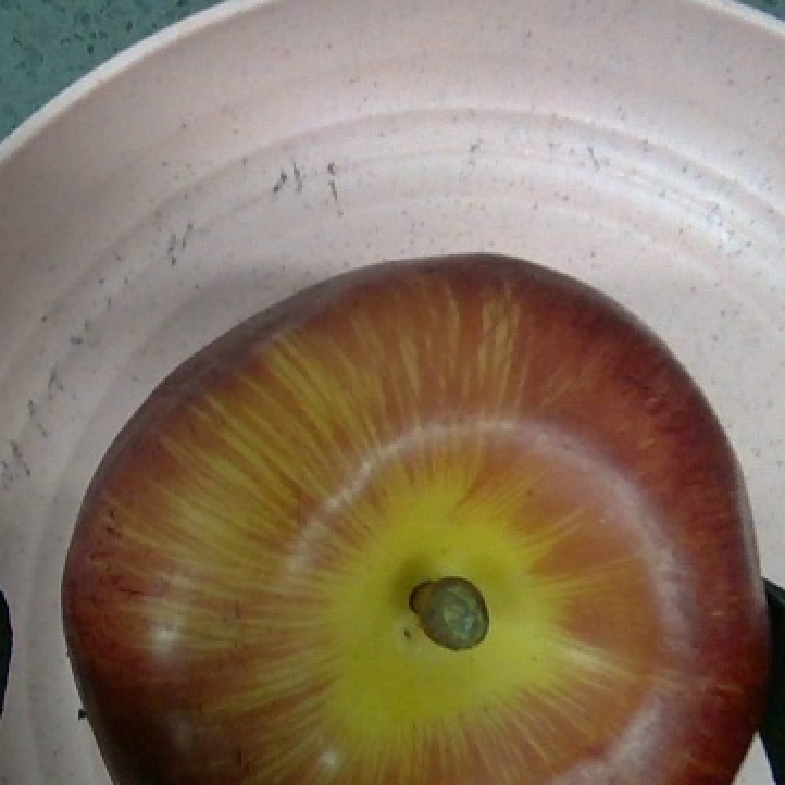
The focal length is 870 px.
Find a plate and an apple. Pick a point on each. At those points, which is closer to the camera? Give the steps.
Plate: pixel (242, 203), depth ≈ 14.9 cm
Apple: pixel (425, 614), depth ≈ 7.9 cm
Comparison: 7.9 < 14.9
Closer to the camera: apple
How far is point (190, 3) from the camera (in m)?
0.169
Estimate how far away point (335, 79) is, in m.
0.147
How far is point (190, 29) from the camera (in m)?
0.136
